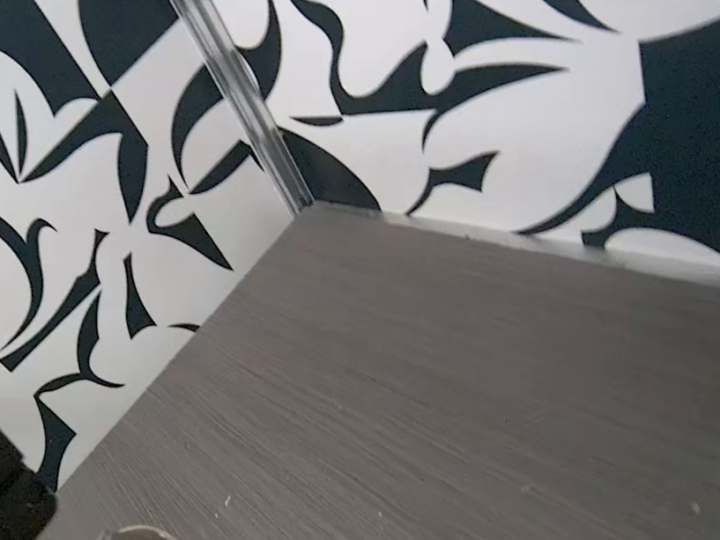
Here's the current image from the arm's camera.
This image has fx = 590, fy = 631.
Which is the closer of the two, the spot at pixel (x=237, y=493) or the spot at pixel (x=30, y=270)? spot at pixel (x=237, y=493)
Which is the closer of the two, the spot at pixel (x=595, y=12) or the spot at pixel (x=612, y=538)? spot at pixel (x=612, y=538)
From the spot at pixel (x=30, y=270), how far is the spot at pixel (x=108, y=229)? Give it in centimeters. 11.7
Can you tell how far the spot at pixel (x=17, y=376) is from the camera? Give it in centimeters. 68.8
